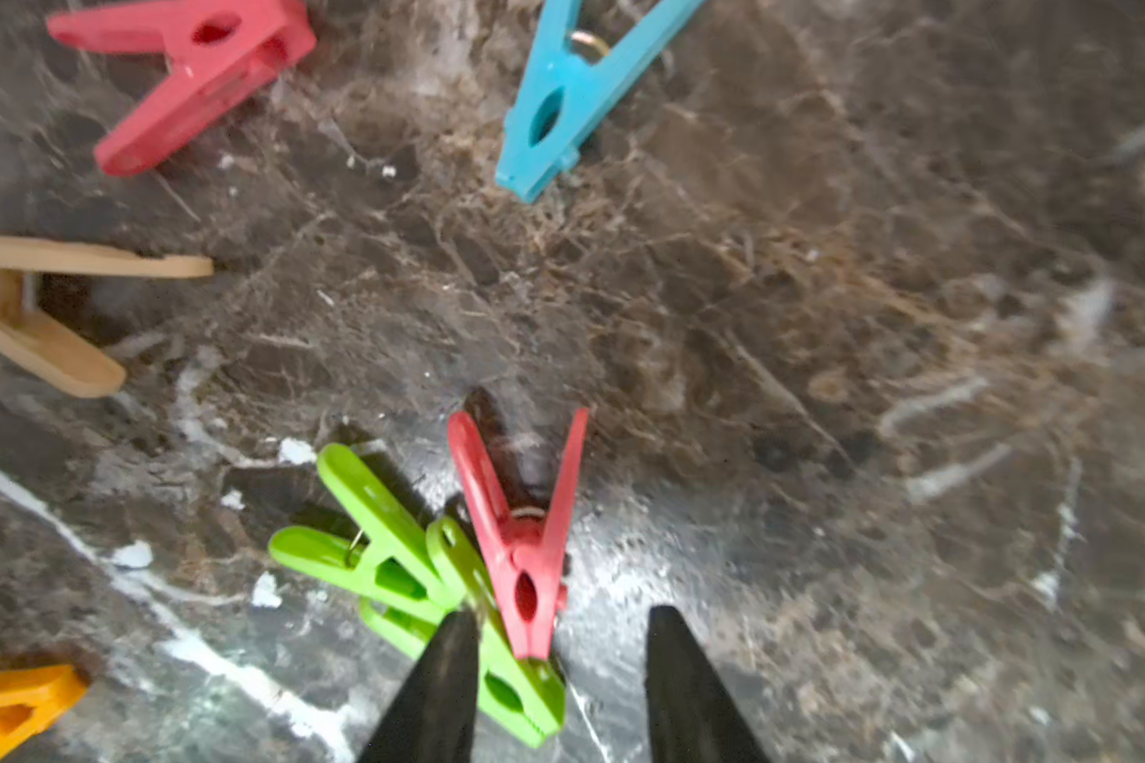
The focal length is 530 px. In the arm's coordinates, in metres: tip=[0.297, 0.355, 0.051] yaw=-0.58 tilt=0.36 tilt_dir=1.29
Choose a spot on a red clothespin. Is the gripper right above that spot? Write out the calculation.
Red clothespin: at (231, 36)
Spot straight below the gripper: (577, 539)
Offset right in the picture ~ -0.071 m
Offset up in the picture ~ 0.107 m
Picture right, in the arm's axes = (cos(yaw), sin(yaw)) = (cos(-0.58), sin(-0.58)) = (0.836, -0.548)
Picture up, in the arm's axes = (-sin(yaw), cos(yaw)) = (0.548, 0.836)
Move = offset right * picture right + offset up * picture up = -0.071 * (0.836, -0.548) + 0.107 * (0.548, 0.836) = (-0.001, 0.128) m
Goal = tip + move = (0.297, 0.355) + (-0.001, 0.128) = (0.296, 0.483) m
Length of the move = sqrt((-0.001)**2 + 0.128**2) = 0.128 m
Lined up (within 0.02 m)? 0.128 >= 0.02, so no
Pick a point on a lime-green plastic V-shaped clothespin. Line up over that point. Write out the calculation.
Lime-green plastic V-shaped clothespin: at (414, 574)
Spot straight below the gripper: (577, 539)
Offset right in the picture ~ -0.039 m
Offset up in the picture ~ -0.006 m
Picture right, in the arm's axes = (cos(yaw), sin(yaw)) = (cos(-0.58), sin(-0.58)) = (0.836, -0.548)
Picture up, in the arm's axes = (-sin(yaw), cos(yaw)) = (0.548, 0.836)
Move = offset right * picture right + offset up * picture up = -0.039 * (0.836, -0.548) + (-0.006) * (0.548, 0.836) = (-0.036, 0.016) m
Goal = tip + move = (0.297, 0.355) + (-0.036, 0.016) = (0.261, 0.371) m
Length of the move = sqrt((-0.036)**2 + 0.016**2) = 0.039 m
Lined up already (within 0.02 m)? 0.039 >= 0.02, so no
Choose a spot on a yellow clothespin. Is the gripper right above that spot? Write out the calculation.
Yellow clothespin: at (13, 704)
Spot straight below the gripper: (577, 539)
Offset right in the picture ~ -0.157 m
Offset up in the picture ~ -0.051 m
Picture right, in the arm's axes = (cos(yaw), sin(yaw)) = (cos(-0.58), sin(-0.58)) = (0.836, -0.548)
Picture up, in the arm's axes = (-sin(yaw), cos(yaw)) = (0.548, 0.836)
Move = offset right * picture right + offset up * picture up = -0.157 * (0.836, -0.548) + (-0.051) * (0.548, 0.836) = (-0.159, 0.043) m
Goal = tip + move = (0.297, 0.355) + (-0.159, 0.043) = (0.138, 0.398) m
Length of the move = sqrt((-0.159)**2 + 0.043**2) = 0.165 m
Lined up (within 0.02 m)? 0.165 >= 0.02, so no
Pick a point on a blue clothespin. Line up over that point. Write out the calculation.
Blue clothespin: at (570, 91)
Spot straight below the gripper: (577, 539)
Offset right in the picture ~ -0.001 m
Offset up in the picture ~ 0.094 m
Picture right, in the arm's axes = (cos(yaw), sin(yaw)) = (cos(-0.58), sin(-0.58)) = (0.836, -0.548)
Picture up, in the arm's axes = (-sin(yaw), cos(yaw)) = (0.548, 0.836)
Move = offset right * picture right + offset up * picture up = -0.001 * (0.836, -0.548) + 0.094 * (0.548, 0.836) = (0.051, 0.079) m
Goal = tip + move = (0.297, 0.355) + (0.051, 0.079) = (0.348, 0.434) m
Length of the move = sqrt(0.051**2 + 0.079**2) = 0.094 m
Lined up already (within 0.02 m)? 0.094 >= 0.02, so no
